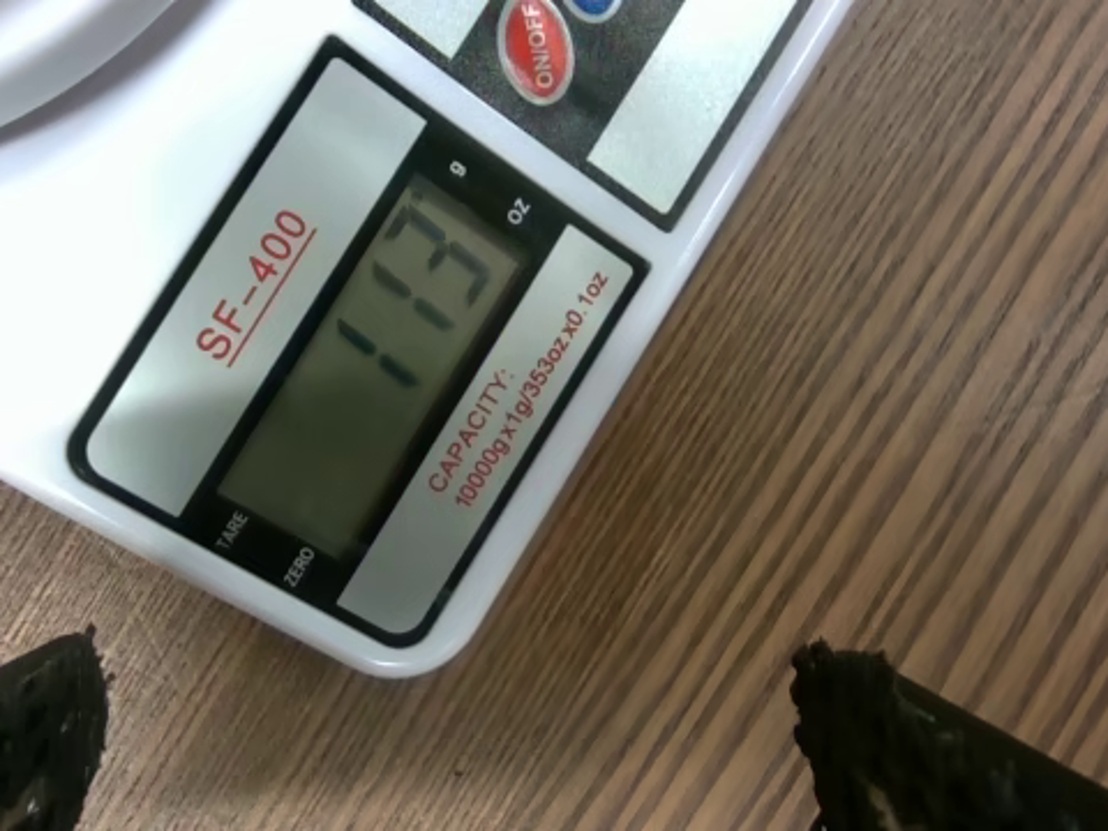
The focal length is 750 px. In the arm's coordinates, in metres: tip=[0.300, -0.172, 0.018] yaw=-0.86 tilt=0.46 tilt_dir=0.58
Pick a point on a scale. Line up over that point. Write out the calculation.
Scale: at (261, 303)
Spot straight below the gripper: (458, 648)
Gap right in the image ≈ -0.027 m
Gap up in the image ≈ 0.048 m
Image right, in the arm's axes = (cos(yaw), sin(yaw)) = (cos(-0.86), sin(-0.86)) = (0.652, -0.758)
Image up, in the arm's axes = (-sin(yaw), cos(yaw)) = (0.758, 0.652)
Move = gap right × image right + gap up × image up = -0.027 × (0.652, -0.758) + 0.048 × (0.758, 0.652) = (0.019, 0.052) m
Goal = tip + move = (0.300, -0.172) + (0.019, 0.052) = (0.319, -0.120) m
Length of the move = √(0.019² + 0.052²) = 0.055 m
Lined up before moving (within 0.02 m)? 0.055 ≥ 0.02, so no
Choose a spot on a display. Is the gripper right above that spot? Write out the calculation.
Display: at (425, 289)
Spot straight below the gripper: (458, 648)
Gap right in the image ≈ -0.005 m
Gap up in the image ≈ 0.052 m
Image right, in the arm's axes = (cos(yaw), sin(yaw)) = (cos(-0.86), sin(-0.86)) = (0.652, -0.758)
Image up, in the arm's axes = (-sin(yaw), cos(yaw)) = (0.758, 0.652)
Move = gap right × image right + gap up × image up = -0.005 × (0.652, -0.758) + 0.052 × (0.758, 0.652) = (0.036, 0.038) m
Goal = tip + move = (0.300, -0.172) + (0.036, 0.038) = (0.336, -0.134) m
Length of the move = √(0.036² + 0.038²) = 0.052 m
Lined up (within 0.02 m)? 0.052 ≥ 0.02, so no
